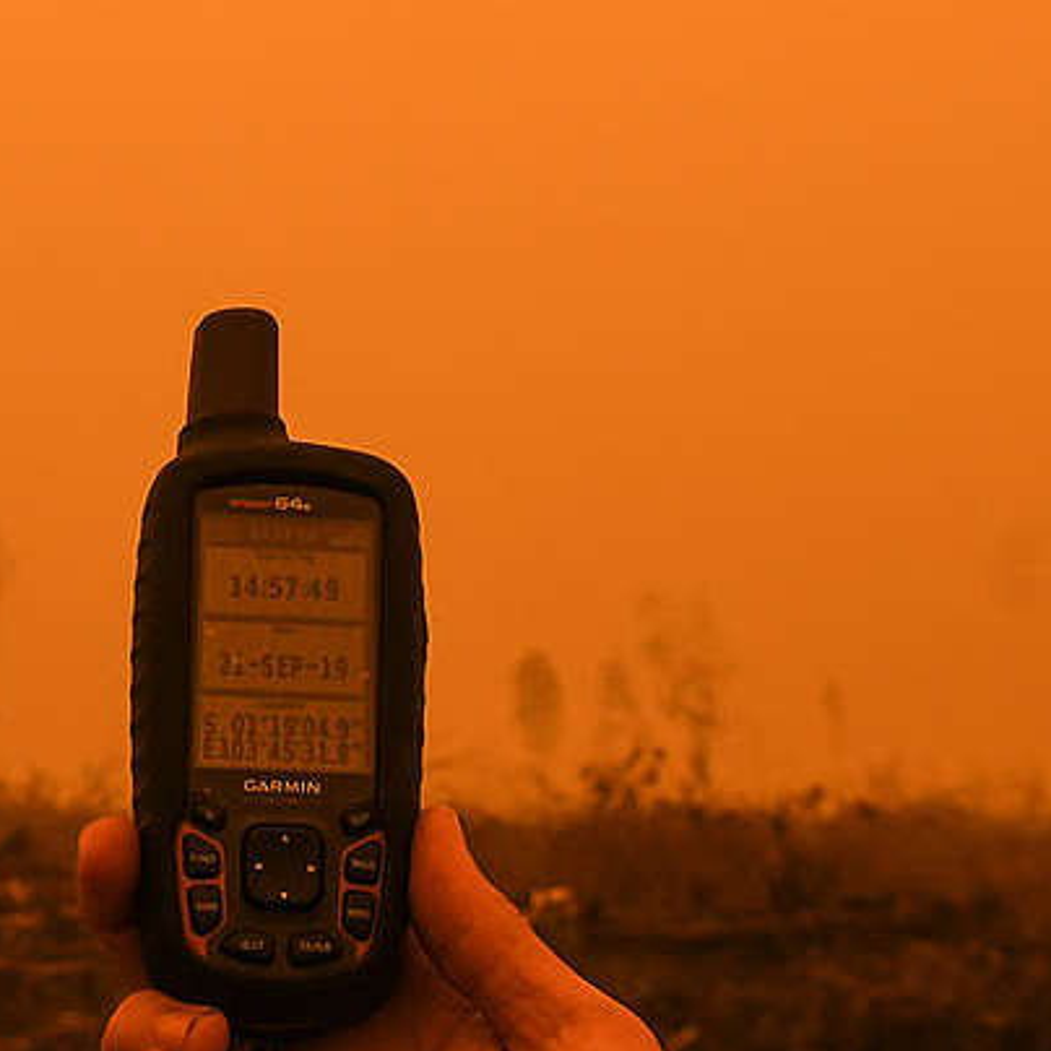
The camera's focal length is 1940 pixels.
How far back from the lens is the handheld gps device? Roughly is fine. About 43 cm from the camera.
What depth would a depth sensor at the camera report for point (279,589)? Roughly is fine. Depth: 43 cm.
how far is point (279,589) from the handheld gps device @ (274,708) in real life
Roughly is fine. They're about 3 cm apart.
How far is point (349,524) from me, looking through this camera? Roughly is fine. About 44 cm.
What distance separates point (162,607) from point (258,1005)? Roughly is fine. About 9 cm.
